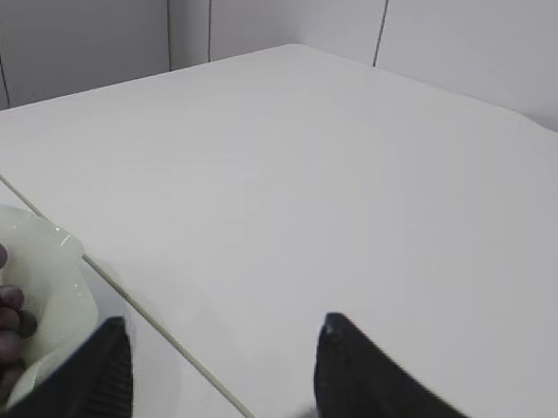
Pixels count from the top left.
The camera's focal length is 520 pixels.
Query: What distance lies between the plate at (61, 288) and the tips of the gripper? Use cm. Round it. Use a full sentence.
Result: From the fingertips, the distance to the plate at (61, 288) comes to 22 centimeters.
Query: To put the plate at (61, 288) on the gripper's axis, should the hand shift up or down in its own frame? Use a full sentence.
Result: In the end effector's frame, the vertical direction toward the plate at (61, 288) is down.
